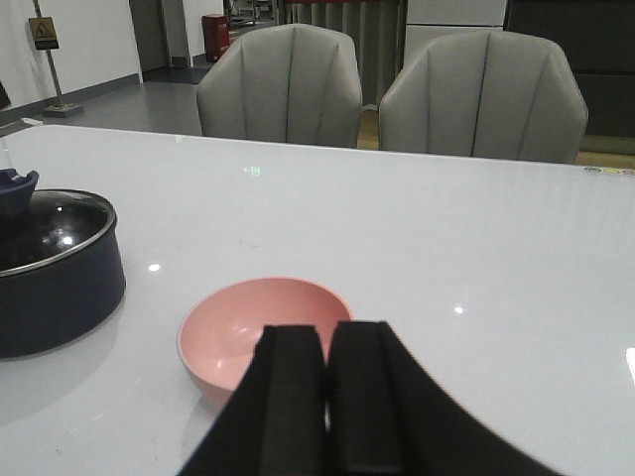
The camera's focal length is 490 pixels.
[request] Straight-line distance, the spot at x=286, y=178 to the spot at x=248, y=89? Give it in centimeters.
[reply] 66.5 cm.
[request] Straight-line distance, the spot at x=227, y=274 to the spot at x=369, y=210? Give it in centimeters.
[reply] 23.3 cm.
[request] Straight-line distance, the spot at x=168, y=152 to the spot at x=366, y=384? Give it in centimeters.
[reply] 88.5 cm.
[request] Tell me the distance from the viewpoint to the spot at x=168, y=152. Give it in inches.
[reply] 36.0 in.
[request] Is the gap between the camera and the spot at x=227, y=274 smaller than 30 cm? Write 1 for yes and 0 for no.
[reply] 0
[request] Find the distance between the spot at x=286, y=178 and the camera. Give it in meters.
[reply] 0.792 m.
